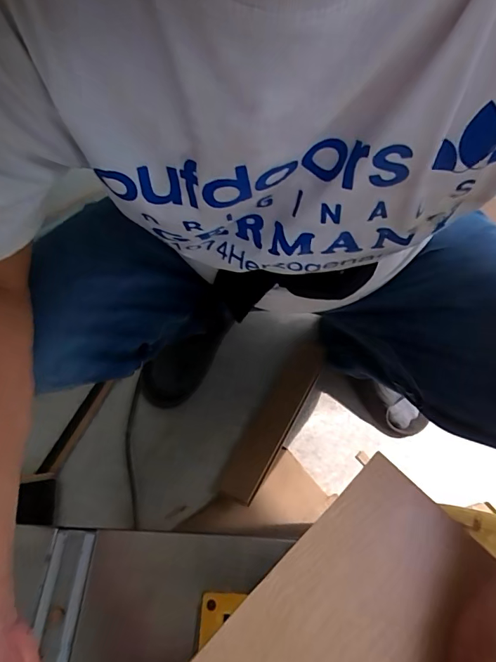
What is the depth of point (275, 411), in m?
0.703
